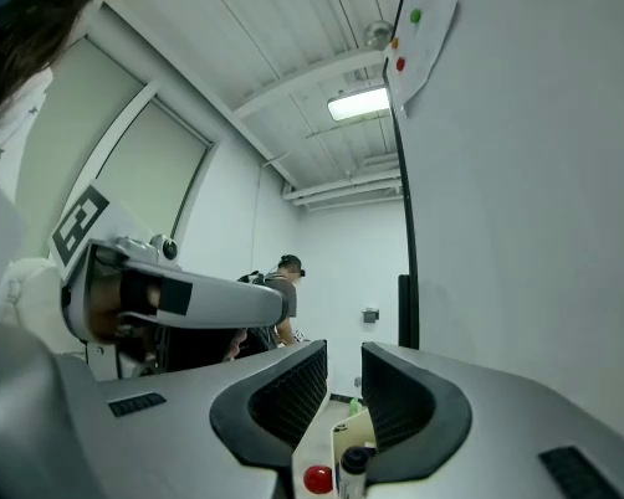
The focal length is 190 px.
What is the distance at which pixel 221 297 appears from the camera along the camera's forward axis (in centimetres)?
10.1

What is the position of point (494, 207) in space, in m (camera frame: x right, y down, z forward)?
(0.129, -0.030, 0.096)

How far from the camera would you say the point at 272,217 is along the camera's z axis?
2.364 m

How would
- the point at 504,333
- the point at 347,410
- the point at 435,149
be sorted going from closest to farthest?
the point at 504,333 → the point at 435,149 → the point at 347,410

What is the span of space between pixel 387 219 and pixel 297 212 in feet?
4.401

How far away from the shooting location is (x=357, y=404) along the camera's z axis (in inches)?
68.41

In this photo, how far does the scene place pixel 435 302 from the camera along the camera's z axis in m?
0.170

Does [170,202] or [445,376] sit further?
[170,202]

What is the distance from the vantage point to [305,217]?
9.432ft

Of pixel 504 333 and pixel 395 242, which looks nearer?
pixel 504 333

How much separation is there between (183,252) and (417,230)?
1.650 metres

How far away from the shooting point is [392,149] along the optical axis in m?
1.958

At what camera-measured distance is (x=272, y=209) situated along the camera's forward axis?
237.8cm

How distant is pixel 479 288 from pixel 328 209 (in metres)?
2.701

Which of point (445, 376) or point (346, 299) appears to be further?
point (346, 299)

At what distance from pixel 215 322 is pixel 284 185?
8.851 ft

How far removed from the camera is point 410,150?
0.801 ft

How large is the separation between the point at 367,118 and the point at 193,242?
78.92 inches

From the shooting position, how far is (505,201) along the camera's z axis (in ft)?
0.278

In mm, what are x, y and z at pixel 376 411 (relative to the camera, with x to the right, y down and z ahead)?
(33, 92, 82)

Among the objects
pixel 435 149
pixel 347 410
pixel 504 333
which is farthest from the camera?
pixel 347 410

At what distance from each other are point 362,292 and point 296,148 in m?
1.945

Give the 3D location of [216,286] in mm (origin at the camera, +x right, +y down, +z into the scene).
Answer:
(-53, 20, 101)
